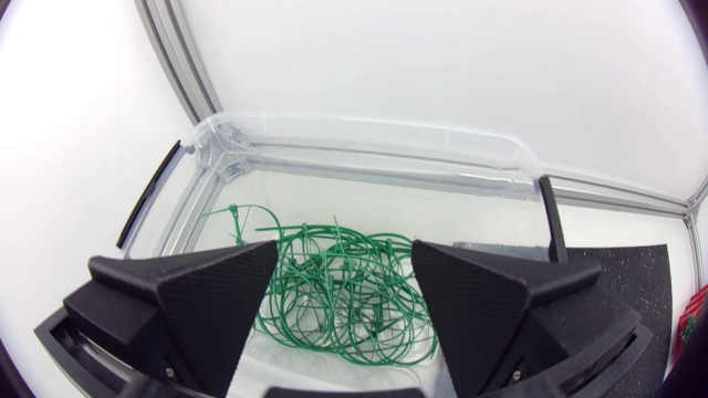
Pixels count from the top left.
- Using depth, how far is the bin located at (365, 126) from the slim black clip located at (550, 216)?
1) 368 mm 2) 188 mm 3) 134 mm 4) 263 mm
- 4
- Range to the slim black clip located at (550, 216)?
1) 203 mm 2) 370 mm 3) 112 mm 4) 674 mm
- 3
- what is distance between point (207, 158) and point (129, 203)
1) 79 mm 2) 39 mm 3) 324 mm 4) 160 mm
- 4
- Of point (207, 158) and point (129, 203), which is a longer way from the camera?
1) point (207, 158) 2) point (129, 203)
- 1
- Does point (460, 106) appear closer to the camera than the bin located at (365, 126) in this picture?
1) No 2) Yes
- 2
